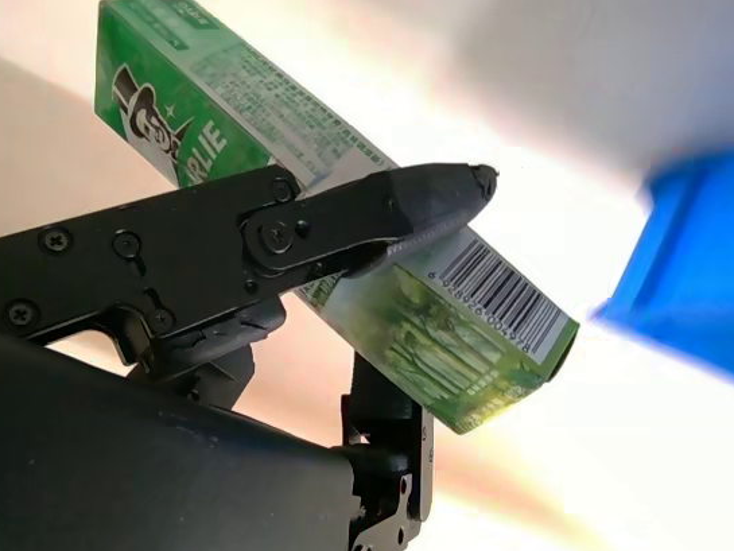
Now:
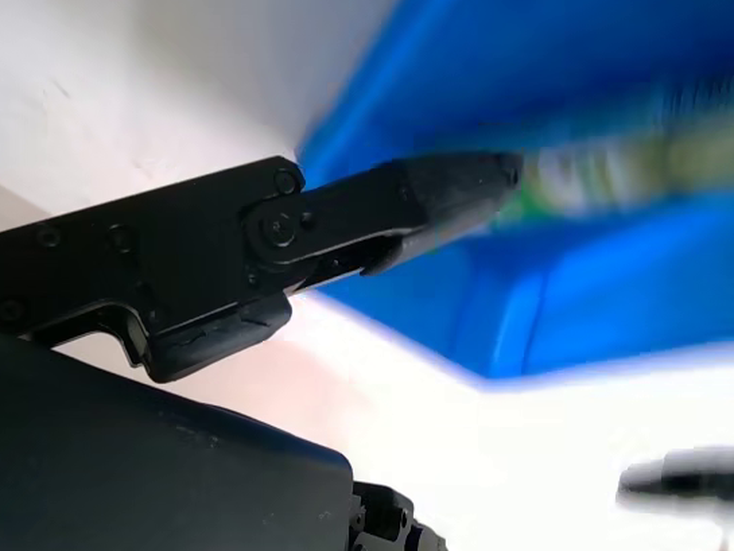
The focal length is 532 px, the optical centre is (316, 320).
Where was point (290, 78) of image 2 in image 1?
[693, 82]
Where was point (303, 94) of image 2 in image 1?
[705, 98]
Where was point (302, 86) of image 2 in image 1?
[709, 89]
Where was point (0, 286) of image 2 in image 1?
on the gripper
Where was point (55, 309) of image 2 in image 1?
on the gripper
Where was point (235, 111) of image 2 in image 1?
[578, 115]
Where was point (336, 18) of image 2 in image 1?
out of view
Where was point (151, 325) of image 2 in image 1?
on the gripper
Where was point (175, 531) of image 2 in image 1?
on the gripper
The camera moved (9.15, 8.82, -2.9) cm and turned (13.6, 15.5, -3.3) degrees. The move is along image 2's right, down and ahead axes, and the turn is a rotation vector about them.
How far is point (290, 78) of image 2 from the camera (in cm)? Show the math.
In image 1: (693, 82)
Lens distortion: small
With the camera's turn undone = (693, 82) rotated by (-13.6, -15.5, 3.3) degrees = (499, 256)
Parallax in x = 499 − 290 = 209 px
Pixels from centre = 499 − 316 = 183 px
Depth = (focal length × move right − pixels from centre × move ahead) ÷ parallax = (532 × 9.15 − 183 × (-2.9)) ÷ 209 = (4867.8 − (-530.7)) ÷ 209 = 5398.5 ÷ 209 = 25.8 cm
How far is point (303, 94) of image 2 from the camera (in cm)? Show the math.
In image 1: (705, 98)
Lens distortion: small
With the camera's turn undone = (705, 98) rotated by (-13.6, -15.5, 3.3) degrees = (508, 270)
Parallax in x = 508 − 303 = 205 px
Pixels from centre = 508 − 316 = 192 px
Depth = (focal length × move right − pixels from centre × move ahead) ÷ parallax = (532 × 9.15 − 192 × (-2.9)) ÷ 205 = (4867.8 − (-556.8)) ÷ 205 = 5424.6 ÷ 205 = 26.5 cm
